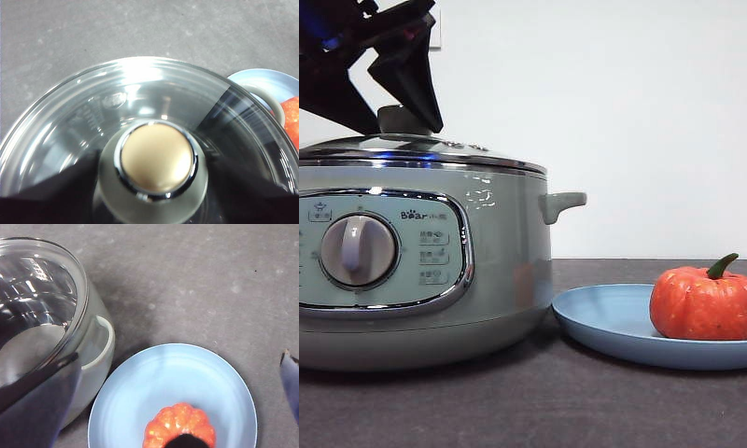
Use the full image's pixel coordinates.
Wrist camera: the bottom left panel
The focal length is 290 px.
Operator: Compute the depth of the pumpkin at (x=179, y=429) in camera coordinates. Answer in cm. Number only.
Robot: 30.2
Operator: wrist camera: gripper needs up or down to point at the pumpkin at (x=179, y=429)?
Robot: down
